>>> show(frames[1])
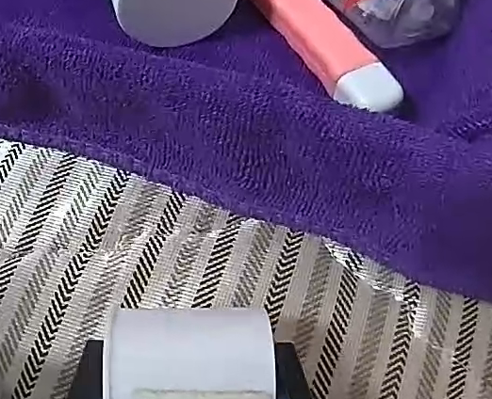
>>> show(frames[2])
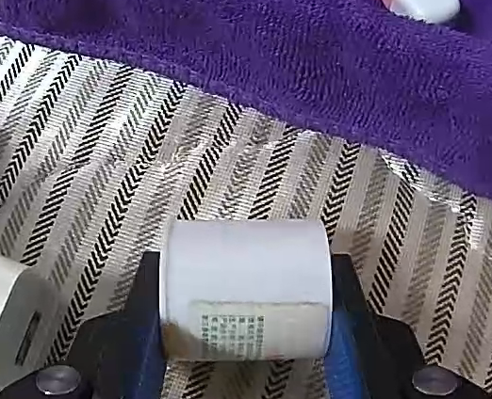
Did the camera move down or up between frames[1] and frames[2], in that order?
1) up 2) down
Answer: 2
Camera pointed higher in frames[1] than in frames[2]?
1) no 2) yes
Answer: 2
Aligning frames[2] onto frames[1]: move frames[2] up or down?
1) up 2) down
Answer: 2
